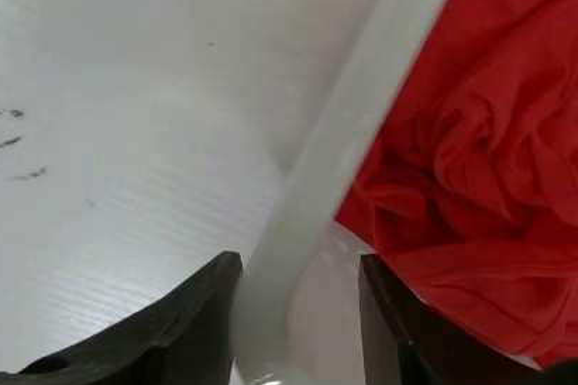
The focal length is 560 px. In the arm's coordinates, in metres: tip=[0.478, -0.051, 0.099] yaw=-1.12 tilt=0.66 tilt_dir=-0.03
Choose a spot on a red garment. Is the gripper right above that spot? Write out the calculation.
Red garment: at (537, 191)
Where the gripper would land: (238, 186)
Gap right in the image ≈ 0.079 m
Gap up in the image ≈ 0.013 m
Image right, in the arm's axes = (cos(yaw), sin(yaw)) = (cos(-1.12), sin(-1.12)) = (0.436, -0.900)
Image up, in the arm's axes = (-sin(yaw), cos(yaw)) = (0.900, 0.436)
Move = gap right × image right + gap up × image up = 0.079 × (0.436, -0.900) + 0.013 × (0.900, 0.436) = (0.046, -0.065) m
New position = tip + move = (0.478, -0.051) + (0.046, -0.065) = (0.524, -0.116) m
Length of the move = √(0.046² + (-0.065)²) = 0.080 m
Lined up (within 0.02 m)? 0.080 ≥ 0.02, so no
